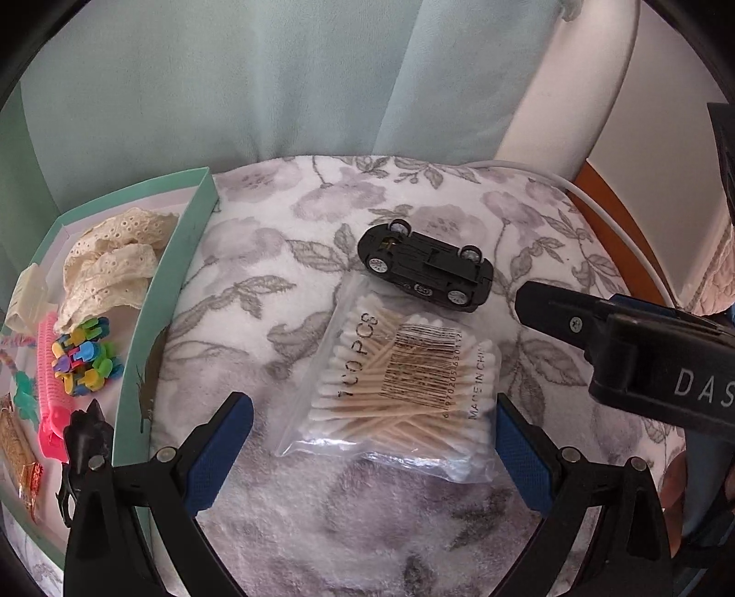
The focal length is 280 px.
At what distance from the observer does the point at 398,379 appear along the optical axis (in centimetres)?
10.4

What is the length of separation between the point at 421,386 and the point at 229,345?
99 mm

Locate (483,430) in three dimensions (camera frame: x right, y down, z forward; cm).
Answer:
(4.5, 4.4, 9.5)

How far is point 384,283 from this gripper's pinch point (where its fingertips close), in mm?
64

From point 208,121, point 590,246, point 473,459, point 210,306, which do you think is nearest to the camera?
point 473,459

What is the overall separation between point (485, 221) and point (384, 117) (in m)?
0.12

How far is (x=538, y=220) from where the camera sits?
21.4 cm

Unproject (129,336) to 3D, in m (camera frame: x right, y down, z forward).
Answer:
(-0.148, 0.013, 0.130)

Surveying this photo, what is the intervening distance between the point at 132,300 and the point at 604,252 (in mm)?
385

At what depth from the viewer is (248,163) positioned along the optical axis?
0.723 ft

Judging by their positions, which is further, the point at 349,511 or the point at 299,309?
the point at 299,309

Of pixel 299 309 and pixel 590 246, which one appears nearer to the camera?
pixel 299 309

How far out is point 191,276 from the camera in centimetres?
15.9

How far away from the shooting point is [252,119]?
0.599 ft

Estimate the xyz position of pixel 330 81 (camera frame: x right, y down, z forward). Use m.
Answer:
(-0.028, -0.183, 0.163)

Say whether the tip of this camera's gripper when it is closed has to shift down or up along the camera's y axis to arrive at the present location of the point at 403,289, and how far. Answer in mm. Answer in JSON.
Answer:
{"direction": "up", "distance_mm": 49}

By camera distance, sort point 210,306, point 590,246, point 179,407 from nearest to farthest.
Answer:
point 179,407
point 210,306
point 590,246

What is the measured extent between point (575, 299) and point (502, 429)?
55 mm

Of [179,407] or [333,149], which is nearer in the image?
[179,407]

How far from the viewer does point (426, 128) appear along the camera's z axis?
0.687 ft

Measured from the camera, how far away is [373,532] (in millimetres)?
95

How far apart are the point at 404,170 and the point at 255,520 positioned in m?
0.27

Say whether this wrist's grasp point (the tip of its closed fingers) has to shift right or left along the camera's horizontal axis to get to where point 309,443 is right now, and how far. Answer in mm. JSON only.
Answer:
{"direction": "left", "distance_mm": 23}

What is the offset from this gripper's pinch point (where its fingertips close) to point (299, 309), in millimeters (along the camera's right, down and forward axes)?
(-36, -38, 20)

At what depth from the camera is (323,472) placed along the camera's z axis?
0.11 m

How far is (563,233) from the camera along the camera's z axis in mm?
210

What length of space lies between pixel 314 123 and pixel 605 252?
1.012 feet
